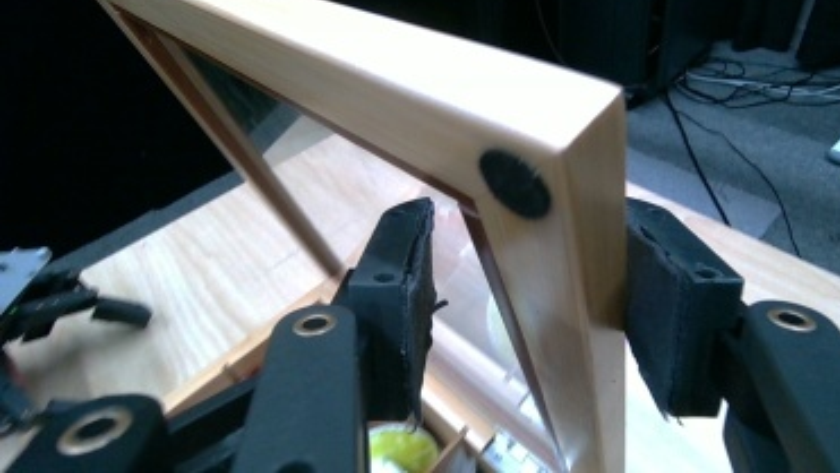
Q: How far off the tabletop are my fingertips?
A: The drop is 9.8 inches.
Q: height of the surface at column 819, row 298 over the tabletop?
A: It's 0.0 inches up.
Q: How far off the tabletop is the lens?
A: The camera is at 12.9 inches.
